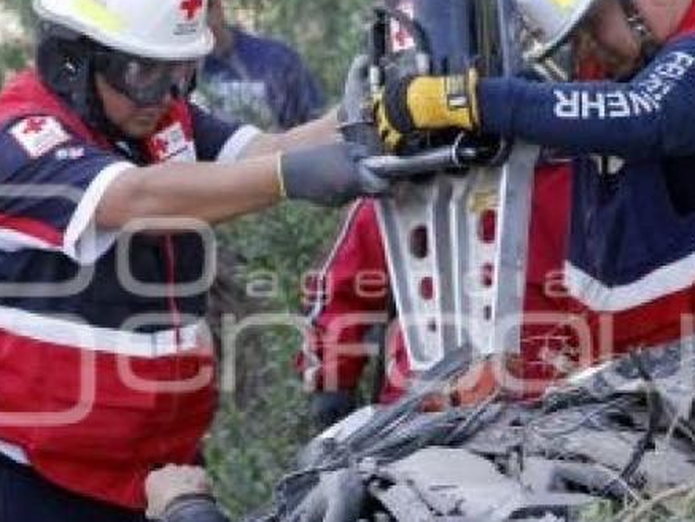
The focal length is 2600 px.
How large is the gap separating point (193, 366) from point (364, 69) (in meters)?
1.02

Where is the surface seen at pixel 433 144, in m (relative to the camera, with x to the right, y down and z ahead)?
(0.17, -0.24, 5.31)

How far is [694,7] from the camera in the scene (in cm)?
567

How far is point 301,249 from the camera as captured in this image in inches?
311

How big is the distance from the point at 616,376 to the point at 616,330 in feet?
2.47

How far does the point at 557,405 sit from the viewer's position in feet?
16.2

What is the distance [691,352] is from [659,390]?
8.2 inches

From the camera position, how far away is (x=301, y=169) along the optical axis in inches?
220

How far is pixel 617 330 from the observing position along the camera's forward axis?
5.69m

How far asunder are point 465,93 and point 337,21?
499 centimetres

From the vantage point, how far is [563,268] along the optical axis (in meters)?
5.81

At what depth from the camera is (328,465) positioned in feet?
16.7

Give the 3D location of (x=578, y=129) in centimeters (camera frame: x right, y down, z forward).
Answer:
(46, -26, 518)

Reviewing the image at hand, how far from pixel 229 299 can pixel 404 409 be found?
133 inches

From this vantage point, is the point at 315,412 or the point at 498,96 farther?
the point at 315,412

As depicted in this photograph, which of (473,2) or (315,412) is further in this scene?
(315,412)

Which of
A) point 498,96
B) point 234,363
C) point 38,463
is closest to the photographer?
point 498,96

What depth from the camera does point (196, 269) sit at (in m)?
6.19

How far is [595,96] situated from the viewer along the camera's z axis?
5.23 meters

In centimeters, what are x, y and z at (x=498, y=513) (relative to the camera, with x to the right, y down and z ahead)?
(24, 41, 419)

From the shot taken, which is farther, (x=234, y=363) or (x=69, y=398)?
(x=234, y=363)

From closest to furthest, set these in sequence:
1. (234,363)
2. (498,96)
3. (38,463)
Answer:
(498,96)
(38,463)
(234,363)

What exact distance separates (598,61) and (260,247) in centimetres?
240
